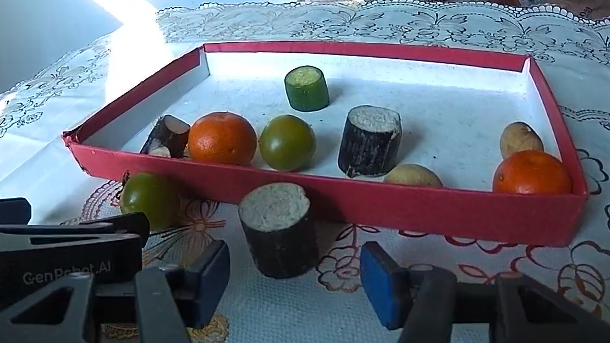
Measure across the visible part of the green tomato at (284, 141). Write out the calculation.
Real span ≈ 3.3 cm
Edges: (265, 127), (309, 160)
Apparent span = √((309 - 265)² + (160 - 127)²) = 55 px
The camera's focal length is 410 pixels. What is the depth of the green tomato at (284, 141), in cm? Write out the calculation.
Depth = focal length · real span / apparent span = 410 · 3.3 / 55 = 24.6 cm
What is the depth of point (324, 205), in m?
0.20
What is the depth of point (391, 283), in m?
0.10
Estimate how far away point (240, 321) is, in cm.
16.8
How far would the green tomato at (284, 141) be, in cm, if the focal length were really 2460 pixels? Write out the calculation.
Depth = focal length · real span / apparent span = 2460 · 3.3 / 55 = 147.6 cm
